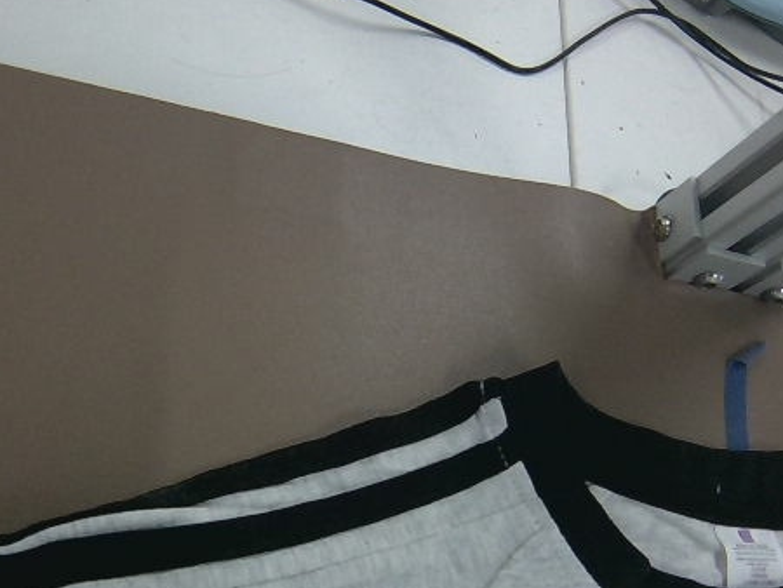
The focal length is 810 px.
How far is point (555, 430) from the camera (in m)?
0.28
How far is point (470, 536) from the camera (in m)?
0.26
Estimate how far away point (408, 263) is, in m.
0.29
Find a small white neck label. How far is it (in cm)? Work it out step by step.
Pixel: (756, 557)
Endpoints: (747, 527), (759, 586)
Apparent size = √((759 - 747)² + (586 - 527)²) = 60 px
True size ≈ 2.1 cm
Depth = focal length · true size / apparent size = 810 · 2.1 / 60 = 28.4 cm
